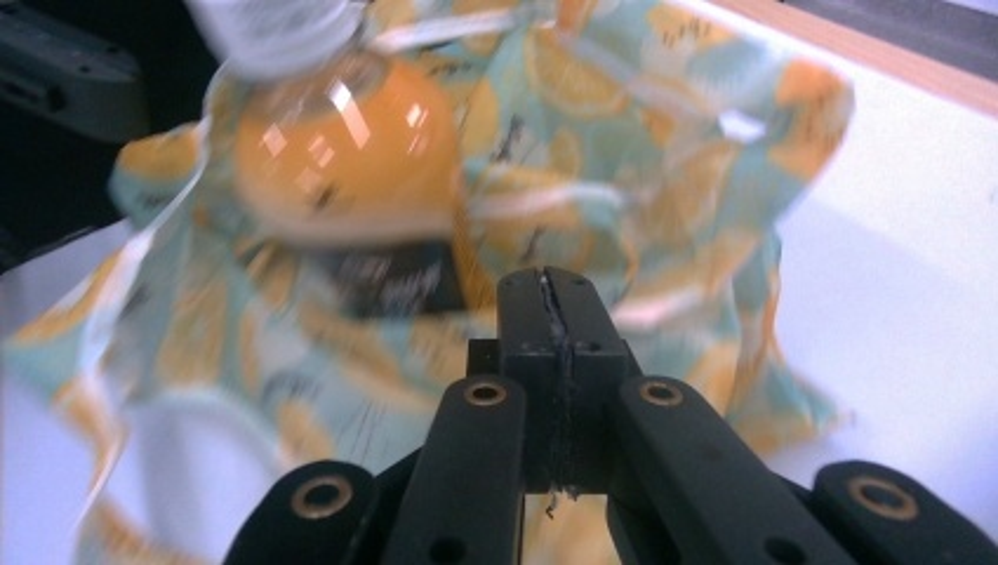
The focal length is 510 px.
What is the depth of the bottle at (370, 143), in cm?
12.7
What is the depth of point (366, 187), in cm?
12.0
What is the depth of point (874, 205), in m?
0.247
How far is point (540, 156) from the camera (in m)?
0.209
